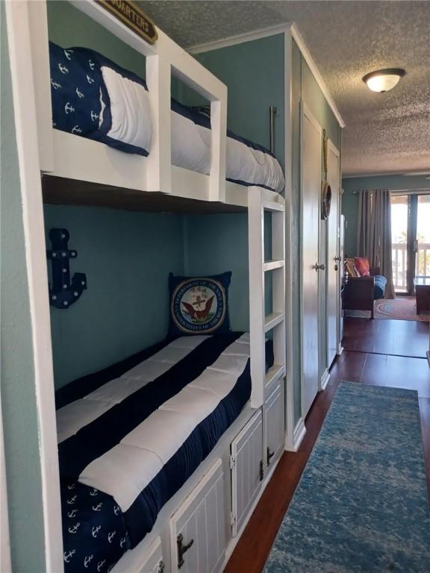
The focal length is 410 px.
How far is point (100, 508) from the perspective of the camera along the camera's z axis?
917 mm

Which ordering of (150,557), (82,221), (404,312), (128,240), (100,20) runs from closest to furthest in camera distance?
(100,20), (150,557), (82,221), (128,240), (404,312)

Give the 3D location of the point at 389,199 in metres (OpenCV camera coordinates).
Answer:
(3.17, -1.58, 7.48)

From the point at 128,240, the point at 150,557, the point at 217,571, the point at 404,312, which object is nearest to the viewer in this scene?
the point at 150,557

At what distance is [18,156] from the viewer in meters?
0.69

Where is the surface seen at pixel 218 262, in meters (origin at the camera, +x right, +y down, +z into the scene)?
(0.02, -0.14, 2.52)

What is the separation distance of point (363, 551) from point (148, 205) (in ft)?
5.48

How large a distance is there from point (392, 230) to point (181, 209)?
6.61 m

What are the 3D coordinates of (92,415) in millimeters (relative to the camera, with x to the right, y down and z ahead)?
(-405, 429, 1361)

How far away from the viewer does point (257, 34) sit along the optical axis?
2184 mm

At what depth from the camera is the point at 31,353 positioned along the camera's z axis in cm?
72

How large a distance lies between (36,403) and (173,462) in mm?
566

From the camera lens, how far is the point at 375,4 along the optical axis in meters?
1.87

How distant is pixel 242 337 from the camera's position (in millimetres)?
2287

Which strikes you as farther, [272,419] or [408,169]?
[408,169]

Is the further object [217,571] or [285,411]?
[285,411]

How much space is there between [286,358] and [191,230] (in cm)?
98

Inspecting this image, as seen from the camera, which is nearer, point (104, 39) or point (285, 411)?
point (104, 39)

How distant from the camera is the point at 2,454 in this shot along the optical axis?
0.67 meters

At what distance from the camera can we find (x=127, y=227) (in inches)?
84.1

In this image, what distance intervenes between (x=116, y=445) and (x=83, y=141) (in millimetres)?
810

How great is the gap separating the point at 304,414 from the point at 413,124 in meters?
3.15

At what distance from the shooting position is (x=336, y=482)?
81.1 inches
